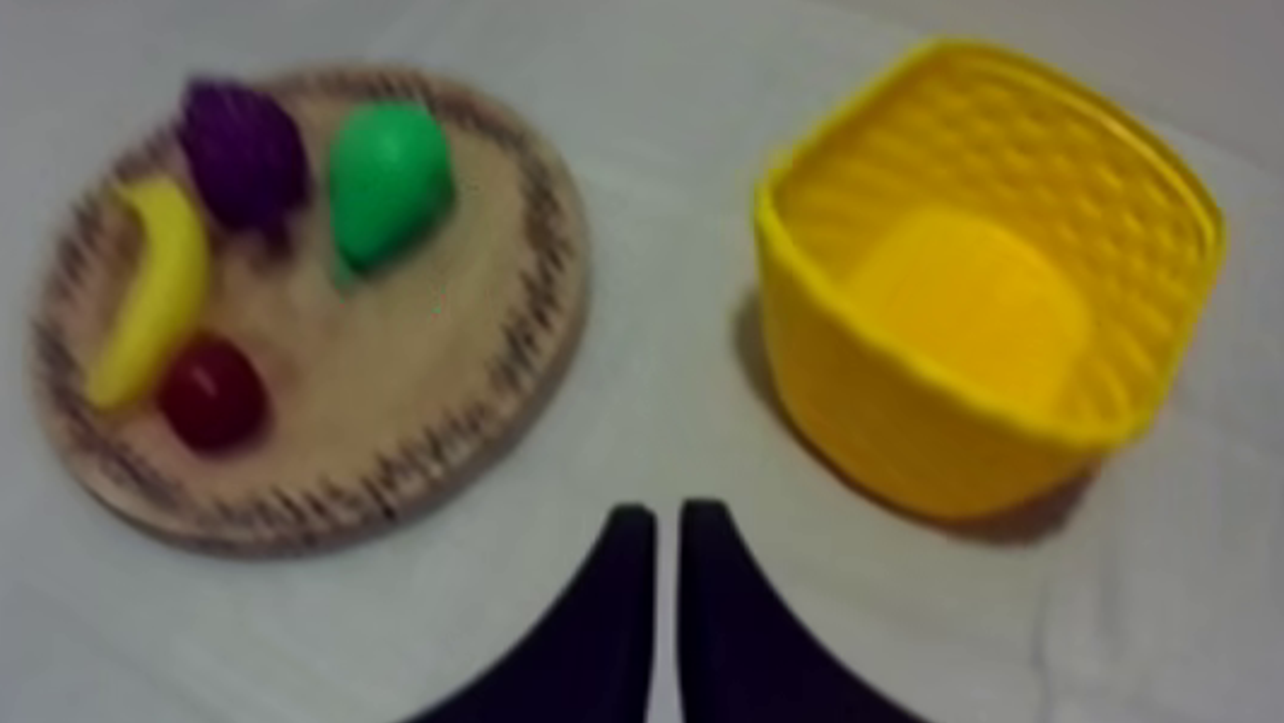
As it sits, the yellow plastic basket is 0.109 meters tall.
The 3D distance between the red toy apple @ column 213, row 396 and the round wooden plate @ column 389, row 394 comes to 0.082 meters.
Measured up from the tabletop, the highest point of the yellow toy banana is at 0.036 meters.
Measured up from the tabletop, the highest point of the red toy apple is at 0.045 meters.
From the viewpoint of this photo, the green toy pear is 0.428 meters away.
